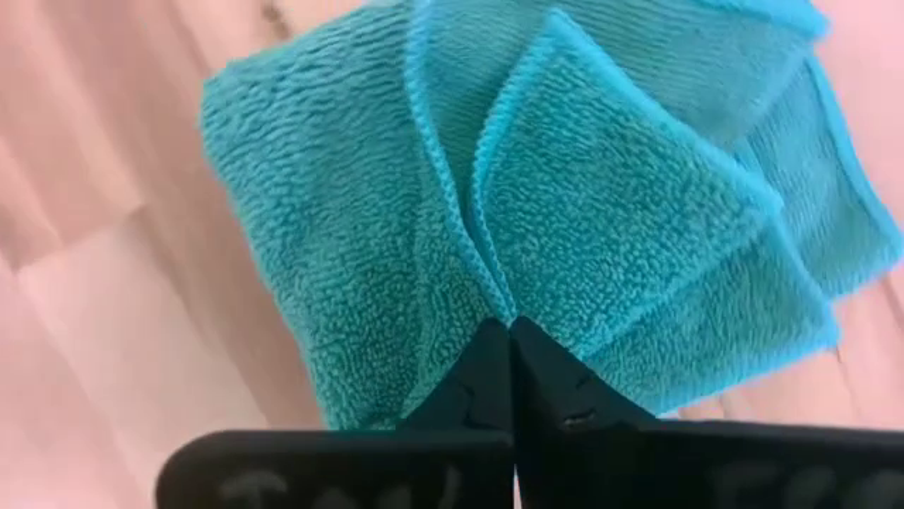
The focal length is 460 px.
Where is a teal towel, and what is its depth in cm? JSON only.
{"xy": [449, 198], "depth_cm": 11.7}
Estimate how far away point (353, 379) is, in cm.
12.3
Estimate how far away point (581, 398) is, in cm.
6.7
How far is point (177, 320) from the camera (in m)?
0.13
